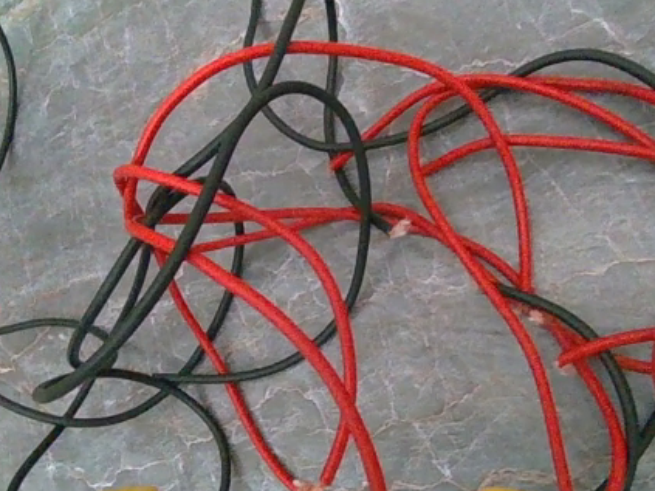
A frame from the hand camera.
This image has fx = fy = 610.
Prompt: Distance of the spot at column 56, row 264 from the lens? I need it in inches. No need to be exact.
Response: 10 in

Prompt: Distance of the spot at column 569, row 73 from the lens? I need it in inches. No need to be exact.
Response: 7 in

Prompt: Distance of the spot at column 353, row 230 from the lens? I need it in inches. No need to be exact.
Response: 8 in

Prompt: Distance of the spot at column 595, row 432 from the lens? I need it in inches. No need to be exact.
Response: 6 in

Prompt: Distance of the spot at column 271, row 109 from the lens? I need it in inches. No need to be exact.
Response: 9 in

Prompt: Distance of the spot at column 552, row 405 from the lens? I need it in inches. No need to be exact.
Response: 6 in

